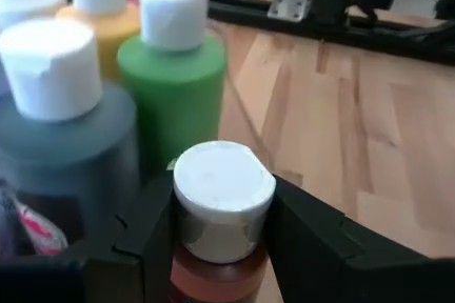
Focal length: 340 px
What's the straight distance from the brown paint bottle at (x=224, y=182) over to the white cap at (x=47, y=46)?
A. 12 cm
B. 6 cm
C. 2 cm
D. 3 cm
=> B
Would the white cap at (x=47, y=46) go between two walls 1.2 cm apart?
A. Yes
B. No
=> B
